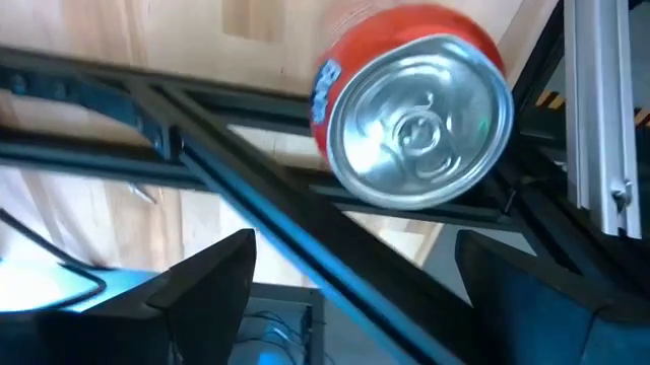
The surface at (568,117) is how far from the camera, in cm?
Along the camera's viewing axis, the surface at (568,117) is 17.2 centimeters out.
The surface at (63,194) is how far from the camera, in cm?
Along the camera's viewing axis, the surface at (63,194) is 25.5 centimeters out.
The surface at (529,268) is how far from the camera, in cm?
Along the camera's viewing axis, the surface at (529,268) is 7.6 centimeters out.
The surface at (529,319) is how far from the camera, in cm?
Along the camera's viewing axis, the surface at (529,319) is 7.4 centimeters out.
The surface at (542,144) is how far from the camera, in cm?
Along the camera's viewing axis, the surface at (542,144) is 21.1 centimeters out.
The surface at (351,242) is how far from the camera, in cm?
Along the camera's viewing axis, the surface at (351,242) is 11.2 centimeters out.
